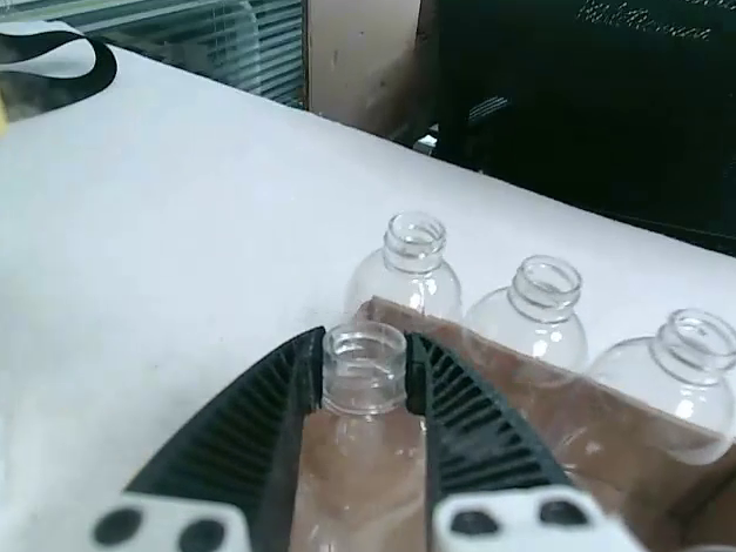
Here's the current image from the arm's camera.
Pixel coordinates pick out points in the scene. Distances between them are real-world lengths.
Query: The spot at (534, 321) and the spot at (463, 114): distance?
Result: From the spot at (534, 321) to the spot at (463, 114) it is 48.0 centimeters.
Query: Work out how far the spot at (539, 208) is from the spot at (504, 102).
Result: In the real scene, the spot at (539, 208) and the spot at (504, 102) are separated by 18.5 centimeters, point to point.
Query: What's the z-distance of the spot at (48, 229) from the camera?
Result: The estimated depth of the spot at (48, 229) from the camera is 31.8 centimeters.
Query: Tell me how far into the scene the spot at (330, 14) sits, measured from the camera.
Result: The spot at (330, 14) is at a depth of 103.3 centimeters.
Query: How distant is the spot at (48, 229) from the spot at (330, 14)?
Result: Measured point to point, the spot at (330, 14) and the spot at (48, 229) are 86.9 centimeters apart.
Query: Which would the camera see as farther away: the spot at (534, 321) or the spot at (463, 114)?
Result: Checking the spot at (534, 321) against the spot at (463, 114), the farther from the camera turns out to be the spot at (463, 114).
